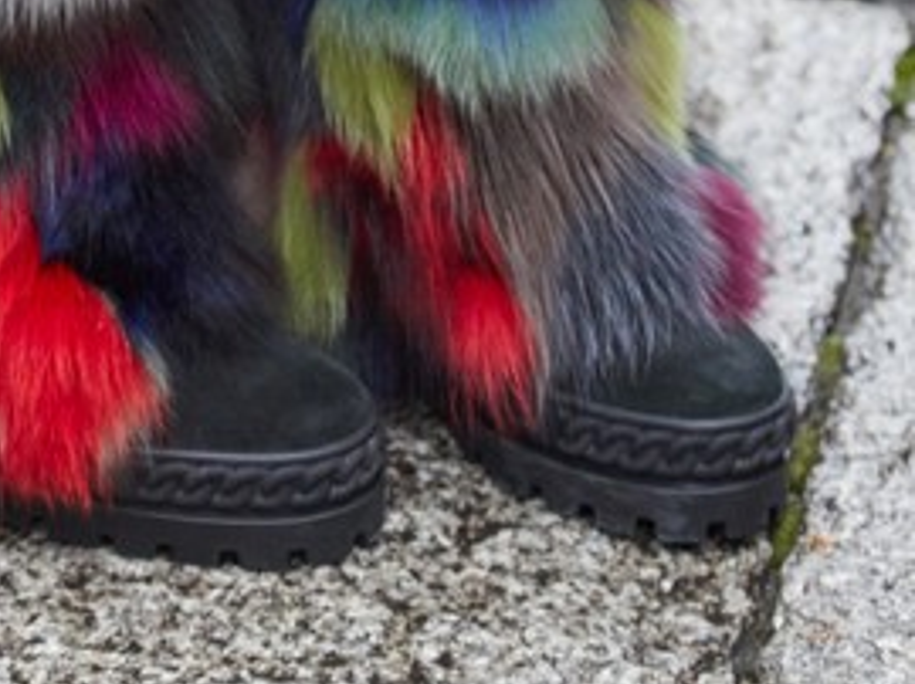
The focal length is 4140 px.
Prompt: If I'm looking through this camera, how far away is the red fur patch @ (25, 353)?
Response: That's 1.41 meters.

